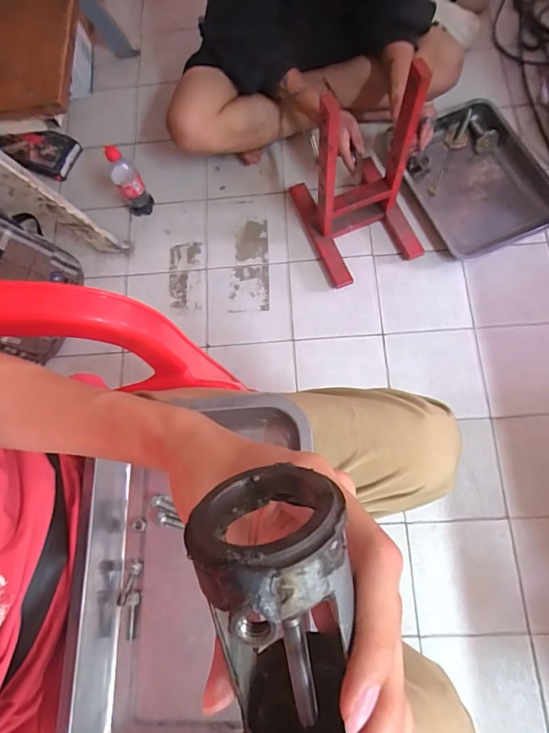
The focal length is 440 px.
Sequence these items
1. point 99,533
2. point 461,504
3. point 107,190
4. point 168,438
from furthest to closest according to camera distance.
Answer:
point 107,190
point 461,504
point 99,533
point 168,438

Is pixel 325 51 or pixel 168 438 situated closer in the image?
pixel 168 438

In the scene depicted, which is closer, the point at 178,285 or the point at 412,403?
the point at 412,403

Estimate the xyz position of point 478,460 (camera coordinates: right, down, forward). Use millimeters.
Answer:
(433, 201, 933)

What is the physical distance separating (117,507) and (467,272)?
0.956 m

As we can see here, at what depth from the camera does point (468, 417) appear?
974mm

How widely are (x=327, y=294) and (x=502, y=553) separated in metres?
0.681

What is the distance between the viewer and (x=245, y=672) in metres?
0.162

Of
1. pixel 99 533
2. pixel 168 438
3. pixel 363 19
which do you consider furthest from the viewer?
pixel 363 19

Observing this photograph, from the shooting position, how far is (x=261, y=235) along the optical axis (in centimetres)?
115.2

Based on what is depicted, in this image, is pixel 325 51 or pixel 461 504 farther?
pixel 325 51

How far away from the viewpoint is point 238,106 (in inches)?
42.73

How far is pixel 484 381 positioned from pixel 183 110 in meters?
0.939

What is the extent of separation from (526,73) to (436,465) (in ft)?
4.959

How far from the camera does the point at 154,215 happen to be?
47.57 inches

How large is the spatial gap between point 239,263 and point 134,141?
55.6 centimetres

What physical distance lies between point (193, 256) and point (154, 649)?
3.086 ft

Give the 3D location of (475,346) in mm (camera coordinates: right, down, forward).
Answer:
(472, -46, 1027)

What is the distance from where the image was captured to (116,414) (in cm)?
25.3

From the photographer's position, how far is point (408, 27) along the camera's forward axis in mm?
1123

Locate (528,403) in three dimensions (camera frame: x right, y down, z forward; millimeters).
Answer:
(570, 83, 984)

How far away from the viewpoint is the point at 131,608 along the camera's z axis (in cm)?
39.9

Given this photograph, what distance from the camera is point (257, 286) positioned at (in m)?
1.102
